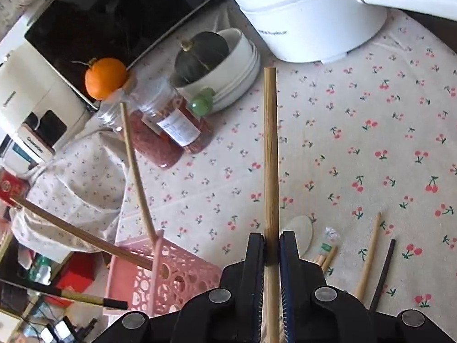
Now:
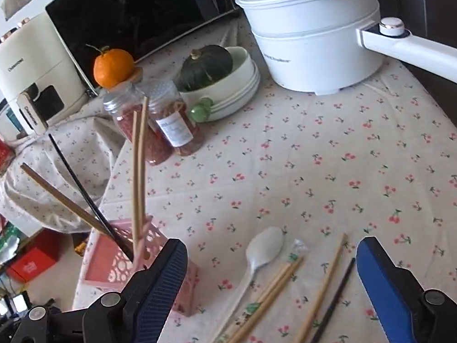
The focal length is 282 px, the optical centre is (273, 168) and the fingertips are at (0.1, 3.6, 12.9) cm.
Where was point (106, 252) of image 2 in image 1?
[125, 274]
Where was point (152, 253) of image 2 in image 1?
[170, 268]
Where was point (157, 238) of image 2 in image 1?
[173, 251]
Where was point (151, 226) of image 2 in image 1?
[164, 241]
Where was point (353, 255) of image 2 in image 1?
[392, 236]
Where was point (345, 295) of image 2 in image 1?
[389, 284]
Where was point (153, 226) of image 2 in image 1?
[166, 240]
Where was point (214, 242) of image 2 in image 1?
[238, 242]
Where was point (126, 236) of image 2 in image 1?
[143, 254]
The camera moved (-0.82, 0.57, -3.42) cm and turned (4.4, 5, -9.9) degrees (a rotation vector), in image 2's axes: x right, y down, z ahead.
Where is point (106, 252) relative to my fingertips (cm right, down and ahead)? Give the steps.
Match in image 1: (125, 274)
Lens distortion: large, but it has little effect on this depth
With the camera's turn undone = (125, 274) rotated by (-4.4, -5, 9.9) degrees = (67, 274)
Shift in x = 67 - 106 = -39 px
Pixels from centre = 67 - 273 = -206 px
Depth = (focal length * move right - pixels from centre * move ahead) / shift = (282 * (-0.82) - (-206) * (-3.42)) / (-39) = (-231.24 - 704.52) / (-39) = -935.76 / (-39) = 24.0 cm
Right of the camera: about -16.9 cm
Down from the camera: about 8.5 cm
Offset = (right, down, depth) - fingertips = (-16.9, 8.5, 24.0) - (0.1, 3.6, 12.9) = (-17.0, 4.9, 11.1) cm
Would the fingertips close on that exact spot? no
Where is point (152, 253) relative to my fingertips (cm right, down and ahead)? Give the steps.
Match in image 1: (170, 268)
Lens distortion: large, but it has little effect on this depth
With the camera's turn undone = (170, 268) rotated by (-4.4, -5, 9.9) degrees = (119, 275)
Shift in x = 119 - 152 = -33 px
Pixels from centre = 119 - 273 = -154 px
Depth = (focal length * move right - pixels from centre * move ahead) / shift = (282 * (-0.82) - (-154) * (-3.42)) / (-33) = (-231.24 - 526.68) / (-33) = -757.92 / (-33) = 23.0 cm
Right of the camera: about -11.0 cm
Down from the camera: about 7.7 cm
Offset = (right, down, depth) - fingertips = (-11.0, 7.7, 23.0) - (0.1, 3.6, 12.9) = (-11.1, 4.1, 10.1) cm
Would the fingertips close on that exact spot? no
